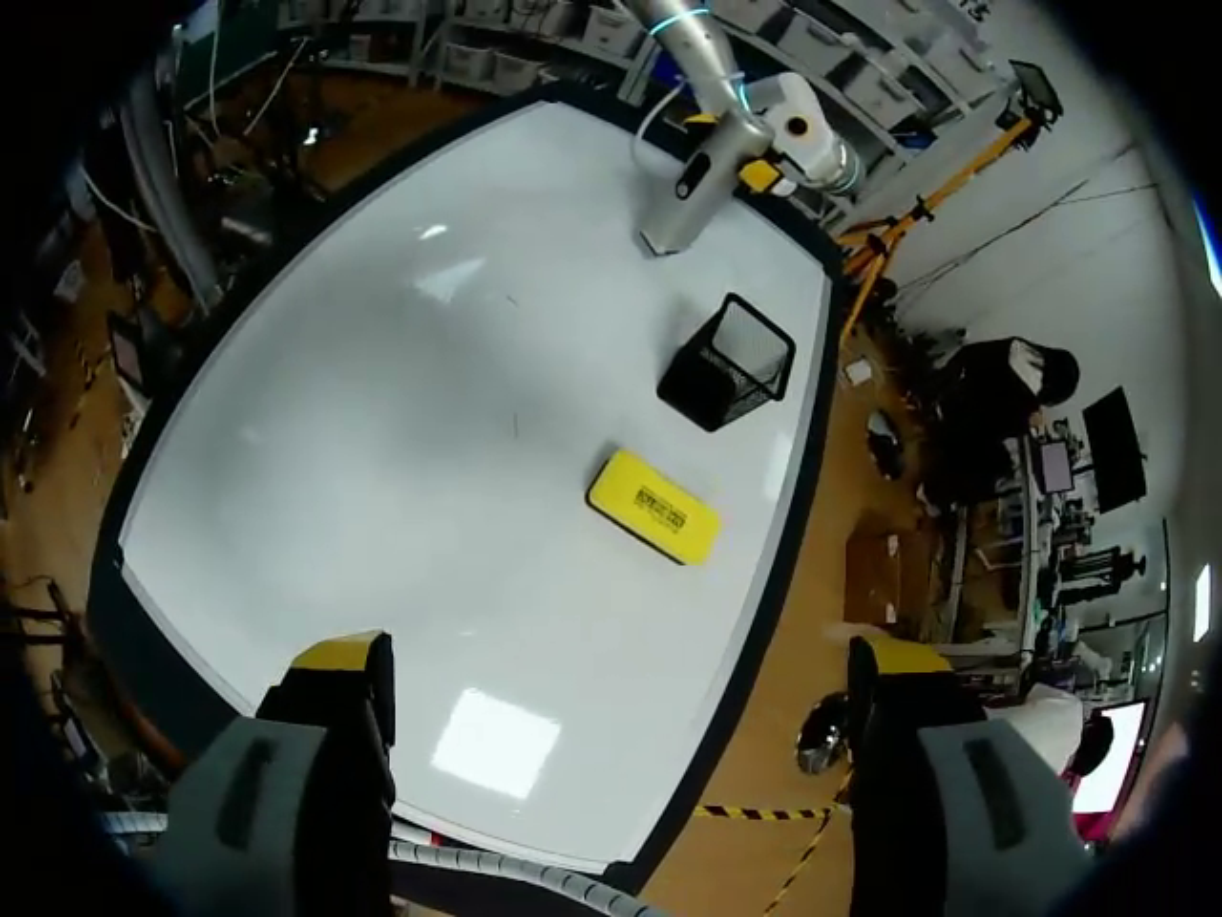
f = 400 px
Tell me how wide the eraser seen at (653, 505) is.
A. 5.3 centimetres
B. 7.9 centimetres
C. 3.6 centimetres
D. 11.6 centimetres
A

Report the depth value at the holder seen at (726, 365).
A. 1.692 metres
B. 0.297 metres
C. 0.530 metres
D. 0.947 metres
B

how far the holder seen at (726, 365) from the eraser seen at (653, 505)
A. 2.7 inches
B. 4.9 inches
B

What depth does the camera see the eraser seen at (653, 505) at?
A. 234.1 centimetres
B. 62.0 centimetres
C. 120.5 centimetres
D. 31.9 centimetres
D

